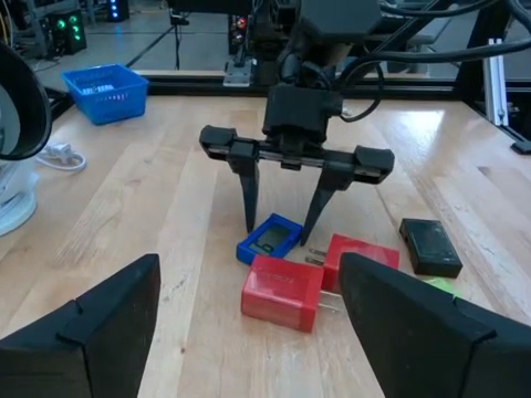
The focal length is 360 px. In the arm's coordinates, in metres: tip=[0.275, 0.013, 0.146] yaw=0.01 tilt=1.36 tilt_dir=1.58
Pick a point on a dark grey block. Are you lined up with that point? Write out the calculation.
Dark grey block: pixel (430, 245)
Going straight down, the gripper lands: below the image
Error right in the image ≈ 0.175 m
Error up in the image ≈ 0.159 m
Image right, in the arm's axes = (cos(yaw), sin(yaw)) = (cos(0.01), sin(0.01)) = (1.000, 0.010)
Image up, in the arm's axes = (-sin(yaw), cos(yaw)) = (-0.010, 1.000)
Move = error right · image right + error up · image up = 0.175 · (1.000, 0.010) + 0.159 · (-0.010, 1.000) = (0.173, 0.161) m
Target = tip + move = (0.275, 0.013) + (0.173, 0.161) = (0.448, 0.174) m
Distance to move = √(0.173² + 0.161²) = 0.236 m
Lined up (within 0.02 m)? 0.236 ≥ 0.02, so no
